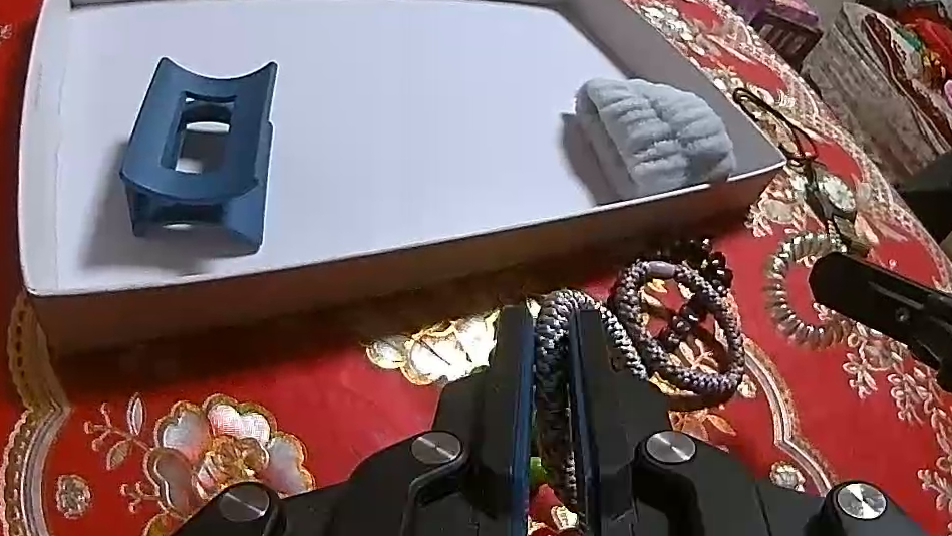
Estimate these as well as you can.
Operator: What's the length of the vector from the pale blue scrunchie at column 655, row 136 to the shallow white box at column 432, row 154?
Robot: 0.099 m
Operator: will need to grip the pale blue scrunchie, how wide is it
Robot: 0.062 m
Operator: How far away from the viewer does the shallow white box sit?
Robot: 0.264 m
